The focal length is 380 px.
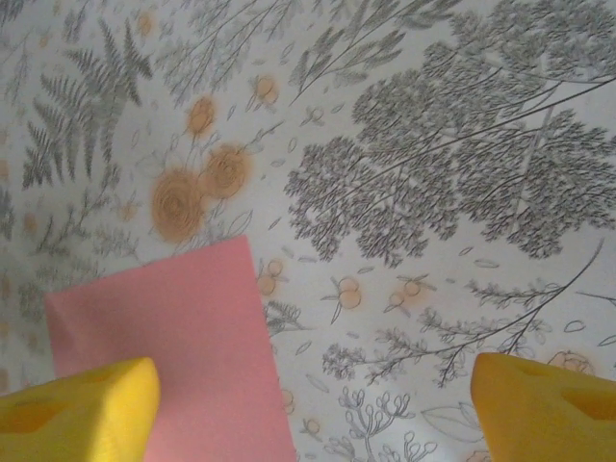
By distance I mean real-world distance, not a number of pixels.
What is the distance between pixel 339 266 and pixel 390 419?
0.075 m

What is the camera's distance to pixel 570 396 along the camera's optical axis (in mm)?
70

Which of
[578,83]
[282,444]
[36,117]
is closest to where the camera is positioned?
[578,83]

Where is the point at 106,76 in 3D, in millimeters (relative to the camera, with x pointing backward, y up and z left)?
(-258, 107, 142)

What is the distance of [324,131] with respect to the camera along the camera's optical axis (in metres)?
0.189

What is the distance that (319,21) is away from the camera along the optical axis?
190 mm

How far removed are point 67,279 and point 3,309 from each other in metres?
0.091

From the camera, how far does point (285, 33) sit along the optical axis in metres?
0.198

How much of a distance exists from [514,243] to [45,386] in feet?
0.526

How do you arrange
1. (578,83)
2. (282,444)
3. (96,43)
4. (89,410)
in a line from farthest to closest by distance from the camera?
(96,43) > (282,444) > (578,83) > (89,410)

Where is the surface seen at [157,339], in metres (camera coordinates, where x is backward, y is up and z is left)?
(-0.237, -0.069, 0.097)

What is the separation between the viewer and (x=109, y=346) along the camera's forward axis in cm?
25.6

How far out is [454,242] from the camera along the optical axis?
16.3 centimetres

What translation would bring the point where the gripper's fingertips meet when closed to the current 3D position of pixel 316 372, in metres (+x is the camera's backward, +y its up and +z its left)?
(-0.098, -0.036, -0.002)

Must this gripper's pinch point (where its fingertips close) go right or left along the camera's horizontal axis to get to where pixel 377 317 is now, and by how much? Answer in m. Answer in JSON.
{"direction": "right", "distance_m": 0.030}

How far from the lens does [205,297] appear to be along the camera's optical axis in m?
0.220

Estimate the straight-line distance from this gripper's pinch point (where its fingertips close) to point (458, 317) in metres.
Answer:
0.094

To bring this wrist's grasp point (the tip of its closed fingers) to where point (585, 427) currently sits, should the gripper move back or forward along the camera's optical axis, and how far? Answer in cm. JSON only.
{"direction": "back", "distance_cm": 3.5}

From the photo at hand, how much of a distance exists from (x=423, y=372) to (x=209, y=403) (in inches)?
5.02

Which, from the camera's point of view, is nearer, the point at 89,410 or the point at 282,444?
the point at 89,410

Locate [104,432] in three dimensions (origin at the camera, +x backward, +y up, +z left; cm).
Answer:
(-7.1, -3.8, 3.9)

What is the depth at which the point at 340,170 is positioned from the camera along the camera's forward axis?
185 mm

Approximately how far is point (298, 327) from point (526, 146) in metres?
0.133

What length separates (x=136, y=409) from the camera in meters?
0.083

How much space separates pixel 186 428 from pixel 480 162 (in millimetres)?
221

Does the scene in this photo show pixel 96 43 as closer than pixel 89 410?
No
